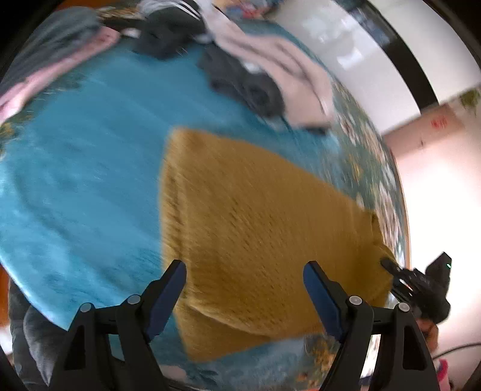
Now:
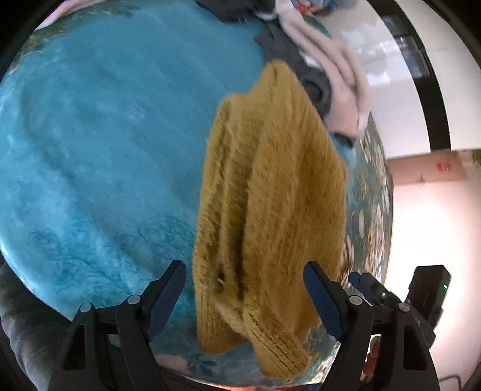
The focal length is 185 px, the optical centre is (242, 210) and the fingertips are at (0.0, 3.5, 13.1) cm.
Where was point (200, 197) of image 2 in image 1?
[160, 228]
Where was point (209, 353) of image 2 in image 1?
[196, 360]
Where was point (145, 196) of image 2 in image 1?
[118, 236]
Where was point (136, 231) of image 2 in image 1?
[116, 263]
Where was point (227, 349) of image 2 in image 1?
[215, 357]
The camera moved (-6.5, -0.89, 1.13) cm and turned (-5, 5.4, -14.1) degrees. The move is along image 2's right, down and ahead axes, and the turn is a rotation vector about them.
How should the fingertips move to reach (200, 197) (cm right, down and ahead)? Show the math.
Match in image 1: (160, 228)
Lens distortion: too large to triangulate
Depth by eye ≈ 15.7 cm
Right of the camera = (x − centre x) × depth / focal length = (200 − 242) × 15.7 / 185 = -3.6 cm
Down from the camera = (y − centre y) × depth / focal length = (197 − 210) × 15.7 / 185 = -1.1 cm
From the fingertips = (right, down, depth) − fingertips = (-3.6, -1.1, 15.7) − (0.0, 3.5, 13.1) = (-3.6, -4.6, 2.6) cm
Between the fingers? no
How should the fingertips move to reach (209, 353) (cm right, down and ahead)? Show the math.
Match in image 1: (196, 360)
Lens distortion: too large to triangulate
Depth by eye ≈ 13.3 cm
Right of the camera ≈ -3.1 cm
Down from the camera ≈ 13.5 cm
From the fingertips = (right, down, depth) − fingertips = (-3.1, 13.5, 13.3) − (0.0, 3.5, 13.1) = (-3.1, 10.0, 0.2) cm
Between the fingers? no
